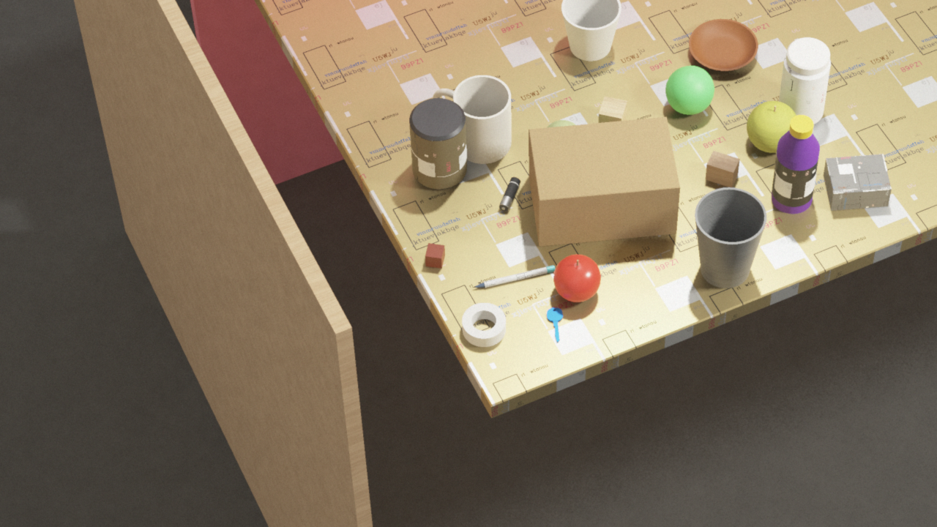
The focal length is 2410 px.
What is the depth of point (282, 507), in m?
3.664
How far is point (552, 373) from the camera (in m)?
3.046
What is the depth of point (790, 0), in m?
3.419
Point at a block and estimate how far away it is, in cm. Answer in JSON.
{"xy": [435, 255], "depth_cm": 313.4}
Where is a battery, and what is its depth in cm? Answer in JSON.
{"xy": [509, 194], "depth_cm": 320.2}
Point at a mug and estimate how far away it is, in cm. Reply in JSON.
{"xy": [484, 116], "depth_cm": 328.7}
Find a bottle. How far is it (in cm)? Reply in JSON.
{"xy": [796, 167], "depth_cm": 311.2}
